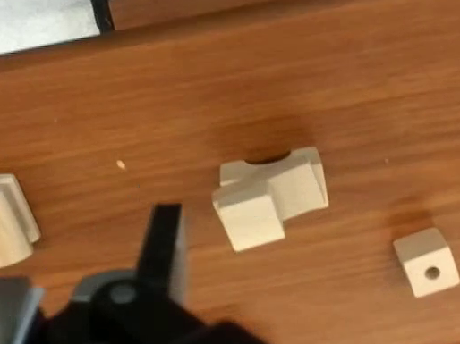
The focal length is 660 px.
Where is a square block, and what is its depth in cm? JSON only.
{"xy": [429, 263], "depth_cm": 42.0}
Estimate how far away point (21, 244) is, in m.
0.416
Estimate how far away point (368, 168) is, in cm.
42.0
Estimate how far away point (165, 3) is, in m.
1.052
